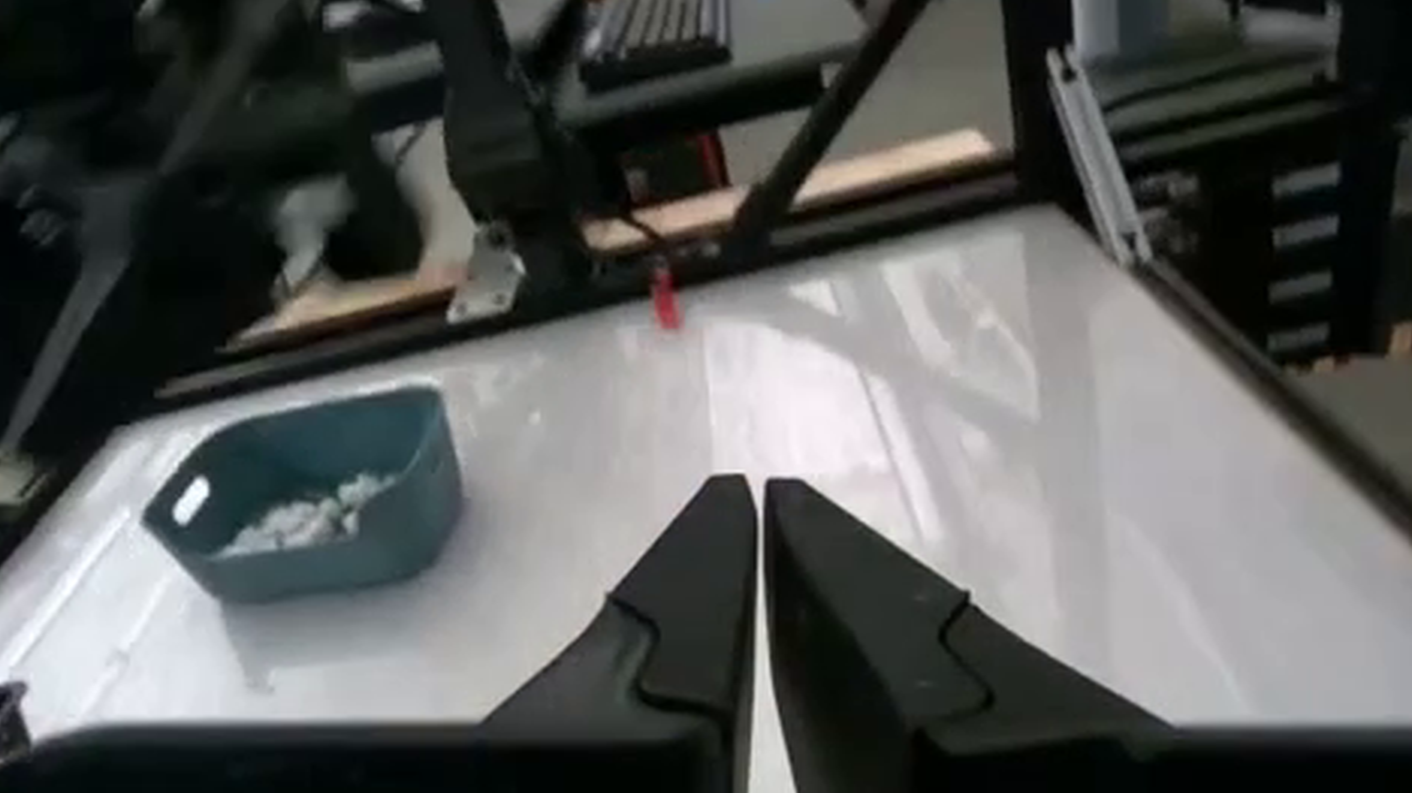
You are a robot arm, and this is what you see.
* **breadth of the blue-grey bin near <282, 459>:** 6.1 inches.
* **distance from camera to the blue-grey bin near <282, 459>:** 22.3 inches.
